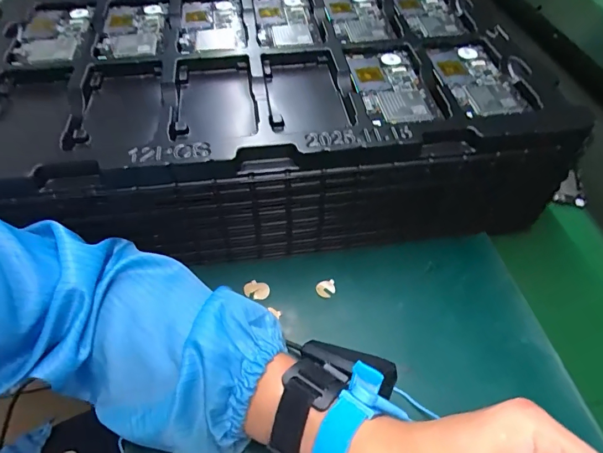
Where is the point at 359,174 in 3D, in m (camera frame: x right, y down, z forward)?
(0.050, -0.044, 0.356)

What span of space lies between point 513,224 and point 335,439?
319 millimetres

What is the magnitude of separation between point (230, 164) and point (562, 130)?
0.28m

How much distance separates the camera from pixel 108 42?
0.45 metres

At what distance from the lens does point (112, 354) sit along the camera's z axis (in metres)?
0.30

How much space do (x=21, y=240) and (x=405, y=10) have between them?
0.46 metres

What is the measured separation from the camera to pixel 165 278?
1.059 ft

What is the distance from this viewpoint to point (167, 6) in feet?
1.59

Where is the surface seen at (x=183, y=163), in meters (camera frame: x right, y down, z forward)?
(-0.092, -0.049, 0.326)

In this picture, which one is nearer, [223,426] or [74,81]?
[223,426]

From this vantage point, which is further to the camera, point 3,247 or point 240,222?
point 240,222

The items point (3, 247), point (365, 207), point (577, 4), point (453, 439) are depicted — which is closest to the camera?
point (453, 439)

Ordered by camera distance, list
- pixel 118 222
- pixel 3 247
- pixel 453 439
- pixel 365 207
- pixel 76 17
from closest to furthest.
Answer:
pixel 453 439 < pixel 3 247 < pixel 118 222 < pixel 365 207 < pixel 76 17

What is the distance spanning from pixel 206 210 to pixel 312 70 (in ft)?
0.65

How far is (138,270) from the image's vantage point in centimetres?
32.0

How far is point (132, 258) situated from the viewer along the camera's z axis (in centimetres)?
31.8

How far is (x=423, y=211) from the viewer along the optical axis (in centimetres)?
41.9

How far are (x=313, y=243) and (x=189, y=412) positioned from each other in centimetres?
20.0

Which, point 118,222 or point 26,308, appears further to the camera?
point 118,222

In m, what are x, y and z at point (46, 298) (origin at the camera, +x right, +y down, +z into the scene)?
(-0.175, 0.049, 0.286)

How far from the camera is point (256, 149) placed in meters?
0.34

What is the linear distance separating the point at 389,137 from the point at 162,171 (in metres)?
0.18

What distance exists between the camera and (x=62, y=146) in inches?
13.00
